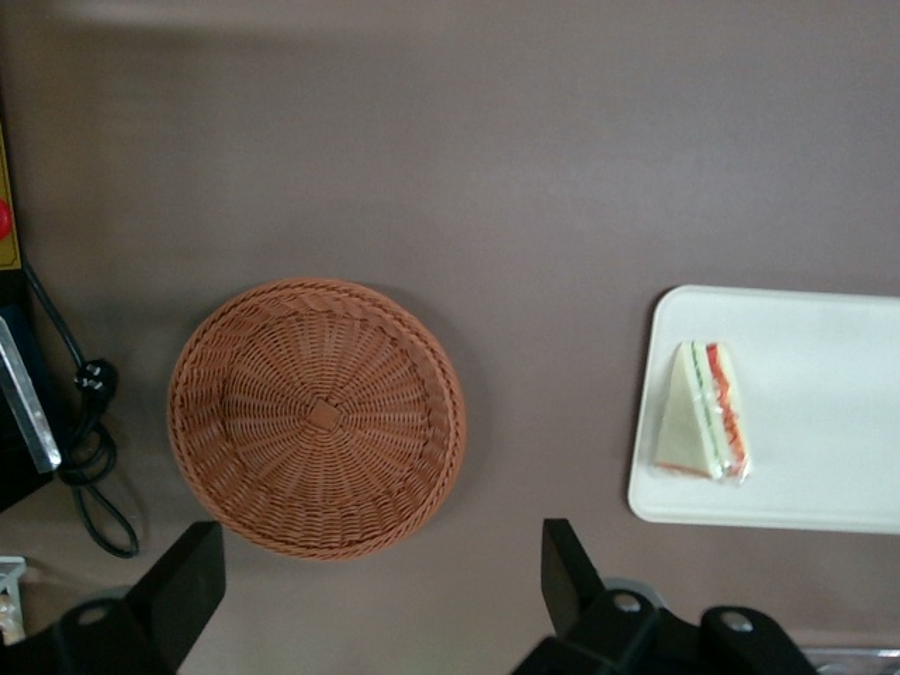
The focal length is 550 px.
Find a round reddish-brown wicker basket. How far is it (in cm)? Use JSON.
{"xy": [317, 411], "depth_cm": 57.2}
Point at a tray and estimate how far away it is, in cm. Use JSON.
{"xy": [813, 355], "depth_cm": 57.9}
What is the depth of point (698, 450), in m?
0.536
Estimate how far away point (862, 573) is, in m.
0.637
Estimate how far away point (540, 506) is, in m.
0.618
